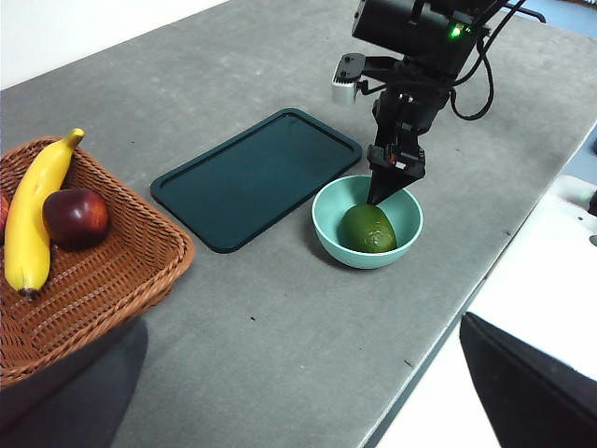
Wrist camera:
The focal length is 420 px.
> The avocado is the destination. Which way should the dark red fruit located at x=76, y=217 be pushed: left or right?
Right.
> The banana is the destination. Which way should the avocado be pushed: left or right?
Left.
> What's the sideways direction that gets the gripper clear of the wicker basket located at x=113, y=271?
Right.
> Looking from the wicker basket located at x=113, y=271 in the image, is the teal bowl located at x=326, y=200 up or down?
Up.
